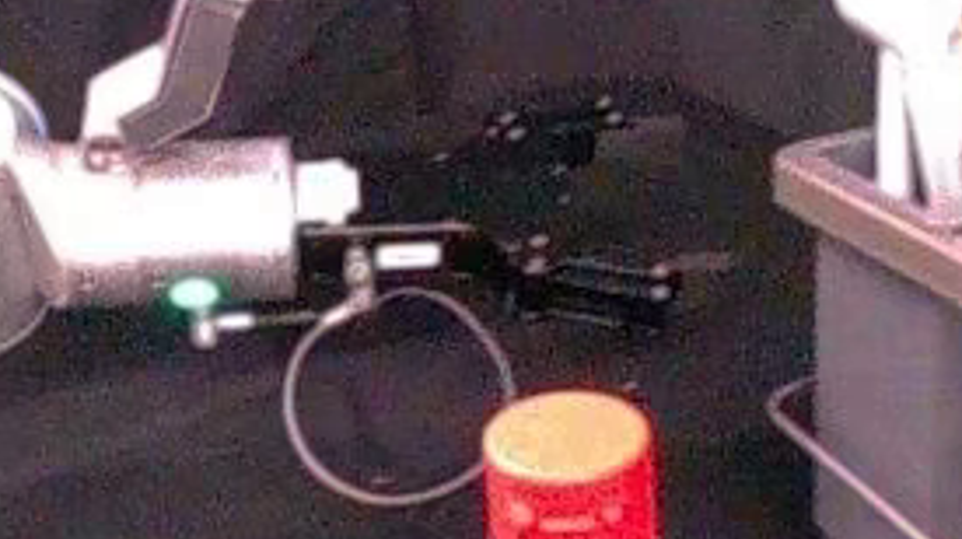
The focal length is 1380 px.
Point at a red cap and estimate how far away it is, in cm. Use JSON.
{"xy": [571, 449], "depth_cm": 23.4}
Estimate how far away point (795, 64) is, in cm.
101.1
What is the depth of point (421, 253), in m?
0.478
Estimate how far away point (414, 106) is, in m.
0.949
